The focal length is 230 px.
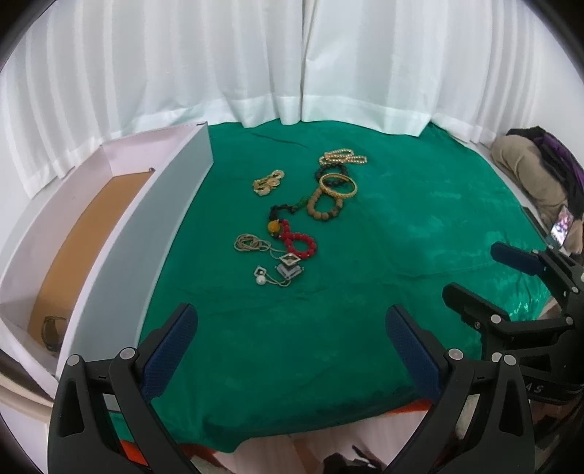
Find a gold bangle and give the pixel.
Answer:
[337, 185]

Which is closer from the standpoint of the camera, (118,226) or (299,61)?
(118,226)

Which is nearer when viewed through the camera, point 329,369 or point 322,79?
point 329,369

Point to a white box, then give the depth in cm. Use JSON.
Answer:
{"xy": [120, 233], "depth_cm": 18.1}

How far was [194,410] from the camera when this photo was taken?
0.518 ft

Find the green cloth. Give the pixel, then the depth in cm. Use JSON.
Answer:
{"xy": [365, 255], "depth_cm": 28.9}

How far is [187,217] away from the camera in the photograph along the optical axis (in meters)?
0.334

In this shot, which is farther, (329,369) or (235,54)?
(235,54)

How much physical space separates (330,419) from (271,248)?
0.216 m

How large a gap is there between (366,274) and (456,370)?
0.220 m

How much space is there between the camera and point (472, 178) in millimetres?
455

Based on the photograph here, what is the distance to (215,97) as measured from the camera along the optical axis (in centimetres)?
54.7

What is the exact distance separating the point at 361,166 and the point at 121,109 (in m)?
0.697

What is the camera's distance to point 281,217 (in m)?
0.337

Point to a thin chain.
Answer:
[250,242]

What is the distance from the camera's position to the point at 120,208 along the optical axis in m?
0.358

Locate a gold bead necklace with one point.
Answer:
[343,156]

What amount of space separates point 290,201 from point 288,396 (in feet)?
0.924

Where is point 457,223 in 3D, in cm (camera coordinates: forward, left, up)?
(33.7, -31.2, 3.4)

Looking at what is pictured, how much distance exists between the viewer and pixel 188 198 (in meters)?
0.348

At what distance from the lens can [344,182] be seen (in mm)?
399

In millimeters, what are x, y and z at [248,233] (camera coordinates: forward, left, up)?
(313, 59, 11)
